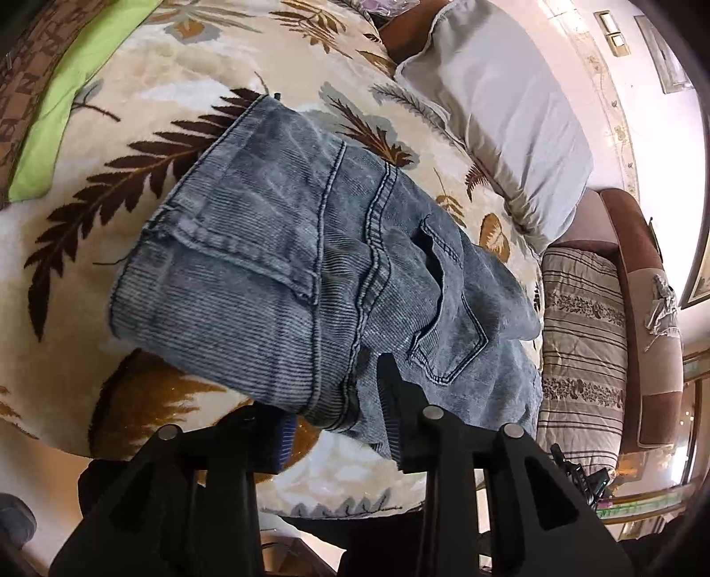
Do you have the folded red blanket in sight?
No.
How do the spot at x=313, y=160 and the spot at x=262, y=447 compare, which is closer to the camera?
The spot at x=262, y=447.
Locate a grey pillow with one point. If it isn't there, say "NOT_FOUND".
x=502, y=133
What is the depth value of the folded blue-grey jeans located at x=284, y=266 (millimeters)? If it isn't there, say "NOT_FOUND".
112 mm.
Give the pixel coordinates of a leaf-patterned blanket. If it isn't there, say "NOT_FOUND".
x=133, y=187
